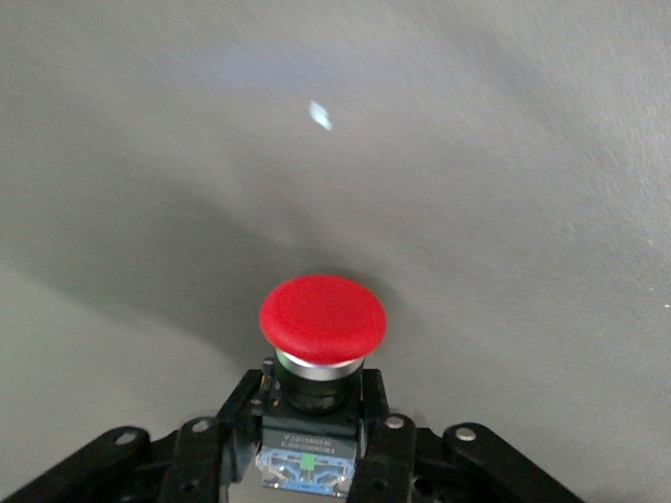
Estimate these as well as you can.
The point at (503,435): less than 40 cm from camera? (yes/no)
yes

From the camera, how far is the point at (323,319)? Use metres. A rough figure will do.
About 0.12 m from the camera.

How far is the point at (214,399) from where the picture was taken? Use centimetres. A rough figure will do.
20 cm from the camera.

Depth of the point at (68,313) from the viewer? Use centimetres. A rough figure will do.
The depth is 19 cm.

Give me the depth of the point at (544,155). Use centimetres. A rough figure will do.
Looks like 13 cm.

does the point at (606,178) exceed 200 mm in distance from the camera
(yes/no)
no

